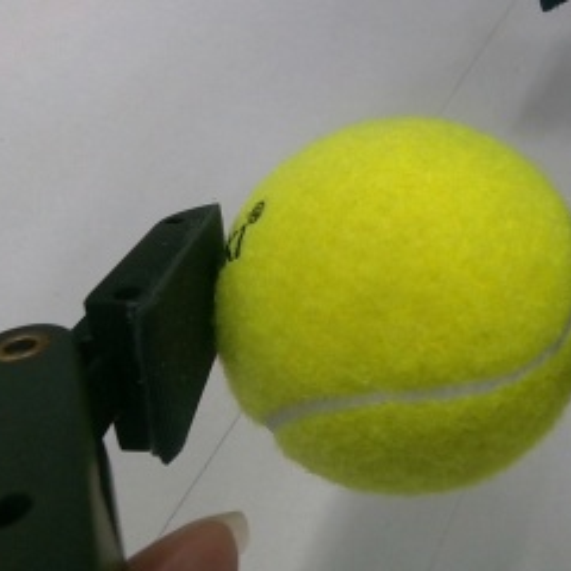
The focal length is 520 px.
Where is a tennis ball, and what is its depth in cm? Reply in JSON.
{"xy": [408, 303], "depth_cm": 8.0}
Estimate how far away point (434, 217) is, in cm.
8.2
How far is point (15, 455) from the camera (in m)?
0.056
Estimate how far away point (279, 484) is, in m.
0.197
